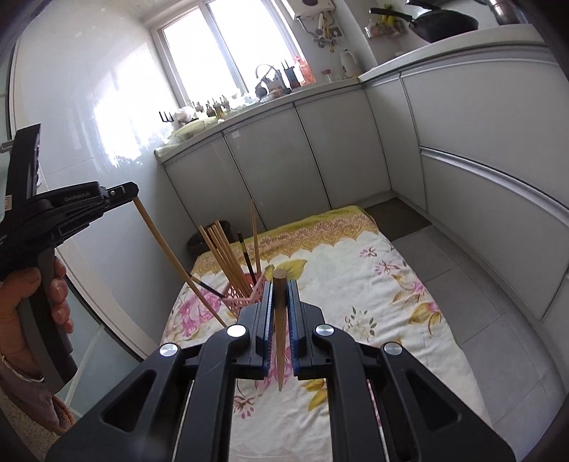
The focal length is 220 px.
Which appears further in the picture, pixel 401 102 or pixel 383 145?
pixel 383 145

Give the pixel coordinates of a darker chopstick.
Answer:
[280,320]

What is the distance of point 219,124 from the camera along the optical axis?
100.9 cm

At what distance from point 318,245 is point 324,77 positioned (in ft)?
4.681

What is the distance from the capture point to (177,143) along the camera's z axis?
1262 millimetres

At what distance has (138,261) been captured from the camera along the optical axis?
0.740 metres

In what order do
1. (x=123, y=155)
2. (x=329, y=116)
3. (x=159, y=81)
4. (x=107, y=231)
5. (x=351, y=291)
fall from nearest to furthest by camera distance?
(x=351, y=291) < (x=107, y=231) < (x=123, y=155) < (x=329, y=116) < (x=159, y=81)

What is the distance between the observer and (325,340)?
0.240 ft

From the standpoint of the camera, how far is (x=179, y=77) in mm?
1387

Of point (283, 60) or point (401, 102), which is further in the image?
point (283, 60)

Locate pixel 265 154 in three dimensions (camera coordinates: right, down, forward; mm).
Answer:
(-77, -427, 1099)

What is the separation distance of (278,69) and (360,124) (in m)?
0.881

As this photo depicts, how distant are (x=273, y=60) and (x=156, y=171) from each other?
126.5 centimetres

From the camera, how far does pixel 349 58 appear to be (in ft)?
3.724

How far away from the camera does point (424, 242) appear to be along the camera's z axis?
0.843 meters

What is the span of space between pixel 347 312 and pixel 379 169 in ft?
3.403

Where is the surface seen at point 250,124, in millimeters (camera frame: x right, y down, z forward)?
(-154, -573, 1023)
